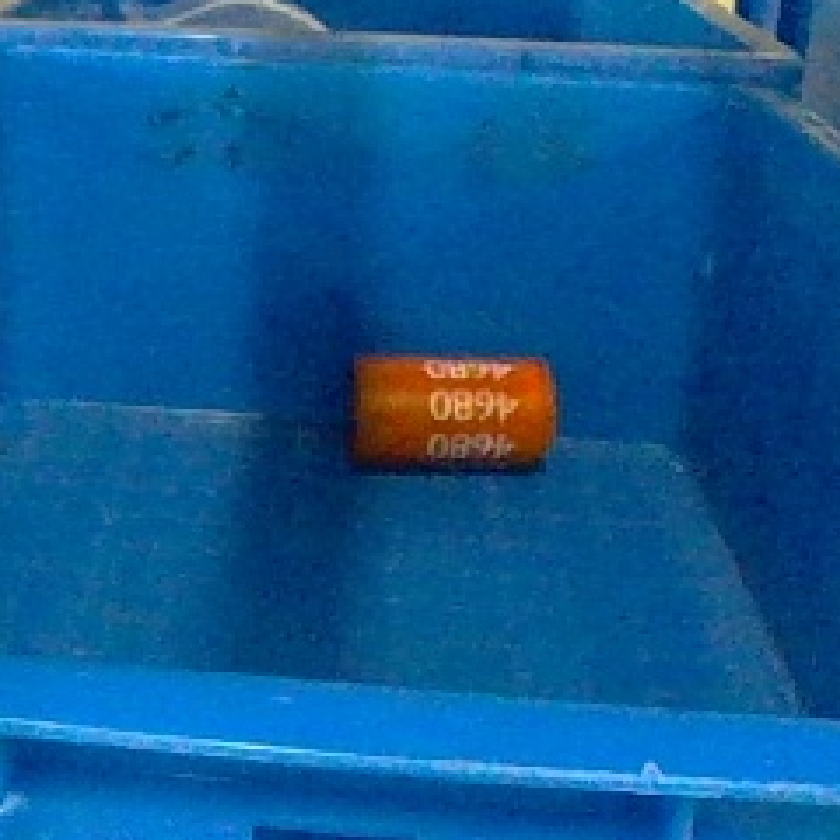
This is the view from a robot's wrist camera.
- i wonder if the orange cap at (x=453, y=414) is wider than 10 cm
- No.
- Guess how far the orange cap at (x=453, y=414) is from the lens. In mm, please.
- 541 mm.
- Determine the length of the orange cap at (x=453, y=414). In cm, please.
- 8.0 cm.
